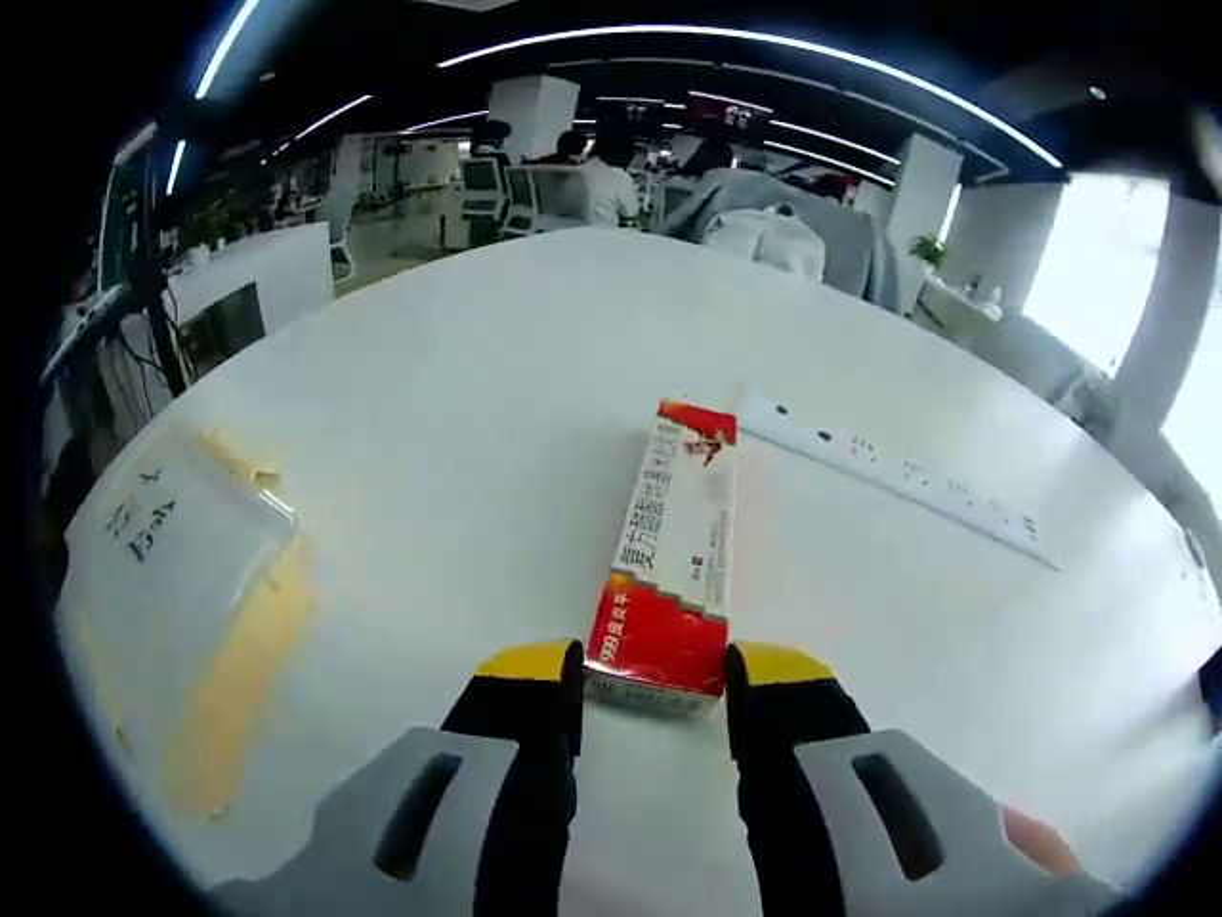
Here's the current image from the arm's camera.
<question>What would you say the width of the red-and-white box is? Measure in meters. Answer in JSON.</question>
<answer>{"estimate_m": 0.037}</answer>
